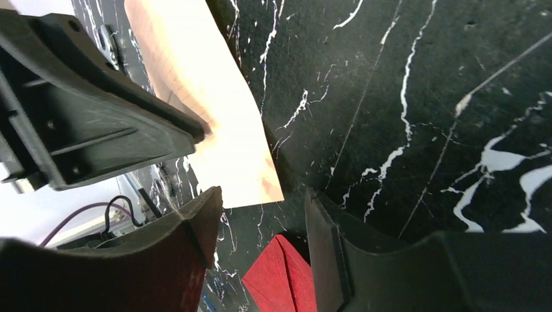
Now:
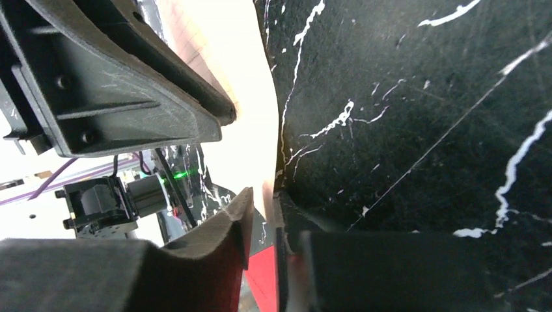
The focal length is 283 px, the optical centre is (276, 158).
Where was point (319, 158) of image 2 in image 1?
[292, 142]
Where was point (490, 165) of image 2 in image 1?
[392, 101]
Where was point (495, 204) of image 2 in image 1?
[402, 126]
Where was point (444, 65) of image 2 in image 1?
[352, 48]
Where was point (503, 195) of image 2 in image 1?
[405, 118]
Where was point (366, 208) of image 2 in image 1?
[332, 168]
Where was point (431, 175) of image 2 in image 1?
[365, 122]
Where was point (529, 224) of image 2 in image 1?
[422, 130]
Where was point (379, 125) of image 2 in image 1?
[327, 100]
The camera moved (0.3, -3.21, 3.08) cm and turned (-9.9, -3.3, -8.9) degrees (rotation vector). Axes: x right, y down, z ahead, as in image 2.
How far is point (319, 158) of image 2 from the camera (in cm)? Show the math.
In image 1: (292, 142)
Lens distortion: small
Corrected for the turn = (292, 142) rotated by (9.9, 3.3, 8.9) degrees = (315, 96)
Parallax in y = 96 - 158 = -62 px
Pixels from centre = 96 - 158 = -62 px
Depth = (focal length × move down - pixels from centre × move ahead) / parallax = (283 × (-3.21) - (-62) × 3.08) / (-62) = (-908.43 - (-190.96)) / (-62) = -717.47 / (-62) = 11.6 cm
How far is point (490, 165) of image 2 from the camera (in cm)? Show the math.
In image 1: (392, 101)
Lens distortion: small
Corrected for the turn = (392, 101) rotated by (9.9, 3.3, 8.9) degrees = (430, 67)
Parallax in y = 67 - 165 = -98 px
Pixels from centre = 67 - 158 = -91 px
Depth = (focal length × move down - pixels from centre × move ahead) / parallax = (283 × (-3.21) - (-91) × 3.08) / (-98) = (-908.43 - (-280.28)) / (-98) = -628.15 / (-98) = 6.4 cm
